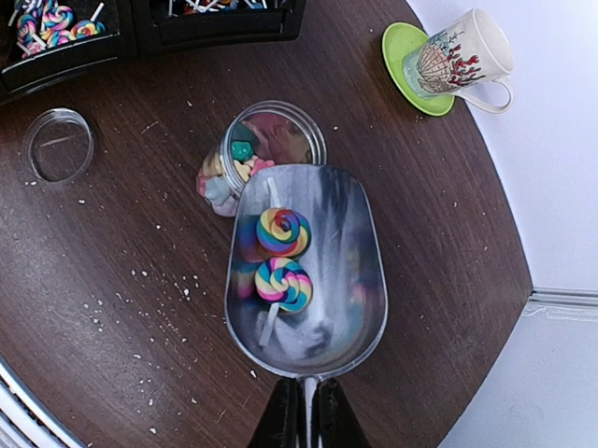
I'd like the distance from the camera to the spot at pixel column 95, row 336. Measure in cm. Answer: about 21.9 cm
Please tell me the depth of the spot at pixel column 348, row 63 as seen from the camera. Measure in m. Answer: about 0.360 m
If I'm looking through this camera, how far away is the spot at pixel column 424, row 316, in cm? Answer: about 39.4 cm
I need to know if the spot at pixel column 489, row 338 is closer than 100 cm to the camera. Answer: yes
